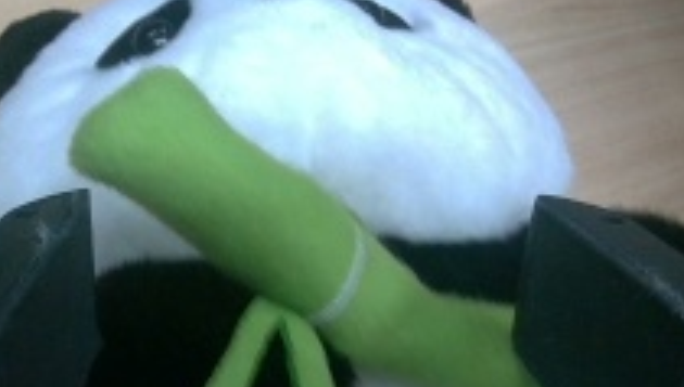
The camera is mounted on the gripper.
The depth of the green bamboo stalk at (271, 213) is 12.3 centimeters.
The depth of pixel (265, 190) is 12.3 centimeters.
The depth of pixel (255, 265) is 12.4 centimeters.
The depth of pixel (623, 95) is 28.6 centimeters.
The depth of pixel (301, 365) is 12.0 centimeters.
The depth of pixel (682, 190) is 26.5 centimeters.
